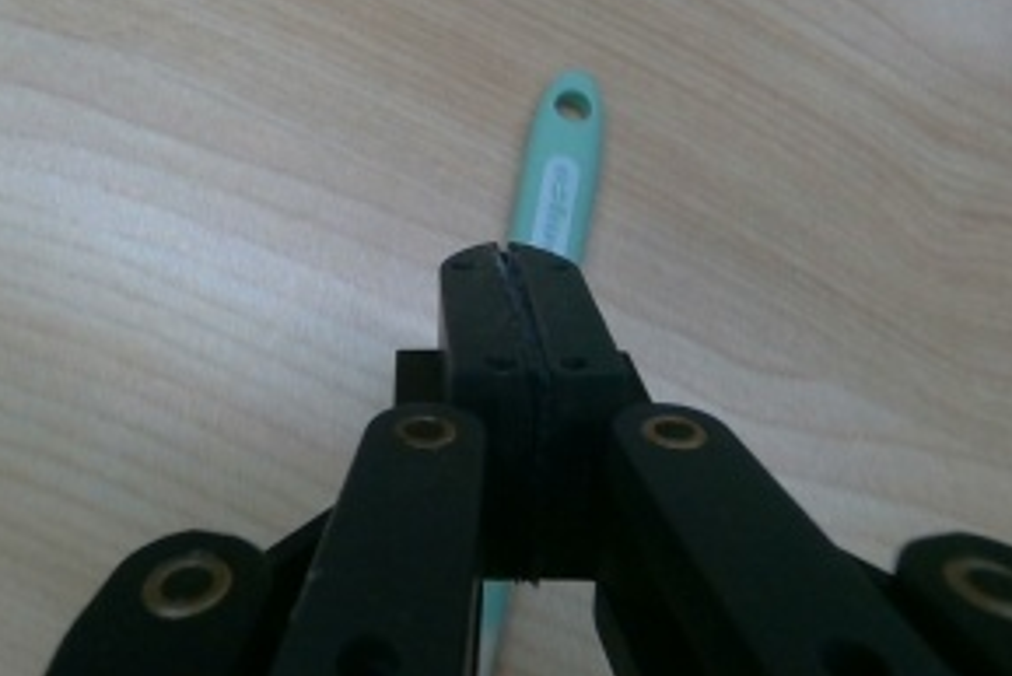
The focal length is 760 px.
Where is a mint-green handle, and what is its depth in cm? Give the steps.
Position in the image: (548, 218)
Edges: (526, 157), (595, 169)
Size in the image = sqrt((595 - 526)^2 + (169 - 157)^2) = 70 px
True size ≈ 1.4 cm
Distance = focal length * true size / size in the image = 760 * 1.4 / 70 = 15.2 cm
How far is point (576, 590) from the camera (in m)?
0.133
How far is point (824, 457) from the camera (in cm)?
14.3
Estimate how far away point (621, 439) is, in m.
0.073
